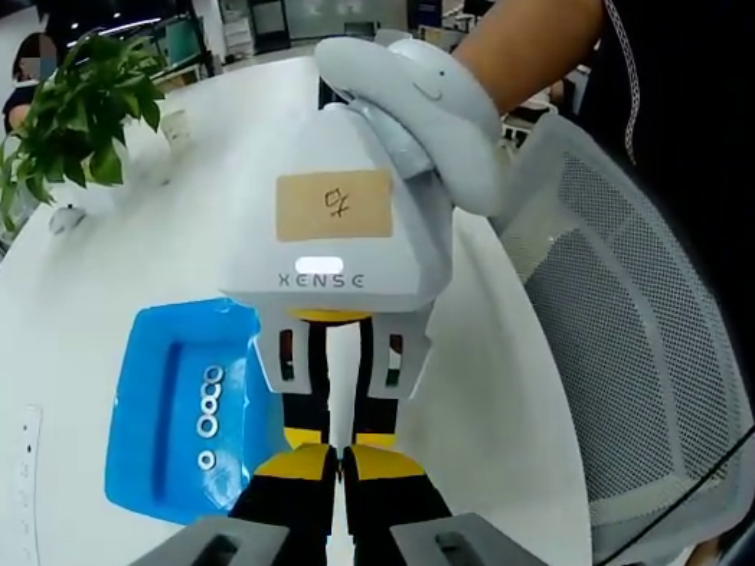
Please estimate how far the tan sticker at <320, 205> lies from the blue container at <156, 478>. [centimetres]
It comes to 25.3 cm.
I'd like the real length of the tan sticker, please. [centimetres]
I'd put the tan sticker at 2.5 cm.
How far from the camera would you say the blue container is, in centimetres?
That's 19.0 cm.
